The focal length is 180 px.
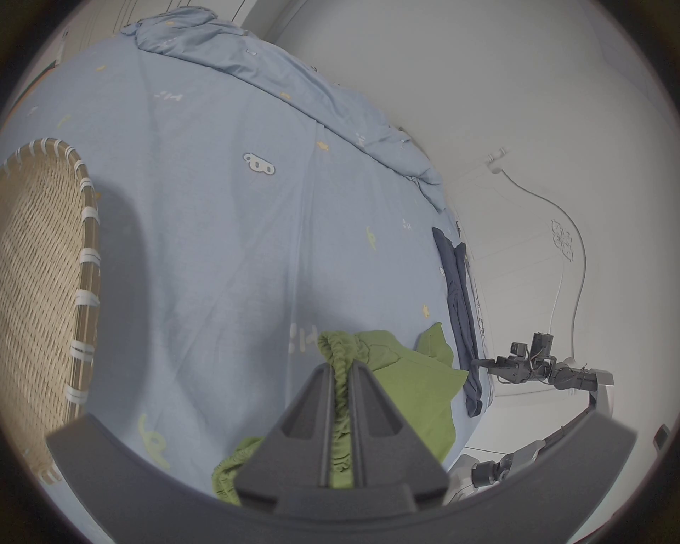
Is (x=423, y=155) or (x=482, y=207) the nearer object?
(x=423, y=155)

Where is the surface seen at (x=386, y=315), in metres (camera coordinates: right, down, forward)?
(0.078, 0.075, 0.306)

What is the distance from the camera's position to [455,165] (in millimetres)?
1149

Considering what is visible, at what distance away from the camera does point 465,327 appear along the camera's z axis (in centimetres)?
56.1

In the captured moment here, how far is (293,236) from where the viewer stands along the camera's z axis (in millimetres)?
234

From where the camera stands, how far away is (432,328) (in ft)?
1.289

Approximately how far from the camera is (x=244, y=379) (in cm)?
14.4

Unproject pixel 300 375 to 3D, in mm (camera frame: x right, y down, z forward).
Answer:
(-44, 112, 179)

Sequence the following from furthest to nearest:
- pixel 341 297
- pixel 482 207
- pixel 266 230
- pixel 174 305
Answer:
pixel 482 207, pixel 341 297, pixel 266 230, pixel 174 305

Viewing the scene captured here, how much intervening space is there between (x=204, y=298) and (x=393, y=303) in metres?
0.294

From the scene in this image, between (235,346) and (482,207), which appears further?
(482,207)

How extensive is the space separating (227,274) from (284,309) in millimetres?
71

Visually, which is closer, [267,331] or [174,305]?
[174,305]

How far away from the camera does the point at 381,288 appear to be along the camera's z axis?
0.321 m

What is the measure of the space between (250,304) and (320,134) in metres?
0.416

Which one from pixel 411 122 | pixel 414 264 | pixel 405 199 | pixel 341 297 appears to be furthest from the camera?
pixel 411 122

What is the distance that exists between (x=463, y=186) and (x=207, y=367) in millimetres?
1467

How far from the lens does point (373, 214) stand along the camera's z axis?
390 millimetres

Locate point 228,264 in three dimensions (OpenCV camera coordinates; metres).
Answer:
(-0.115, -0.007, 0.169)

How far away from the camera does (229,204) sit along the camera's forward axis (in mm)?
187

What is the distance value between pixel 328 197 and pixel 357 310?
19.7cm

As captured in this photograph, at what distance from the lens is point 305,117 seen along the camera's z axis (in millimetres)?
359

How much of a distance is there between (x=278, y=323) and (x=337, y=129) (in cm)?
50.5
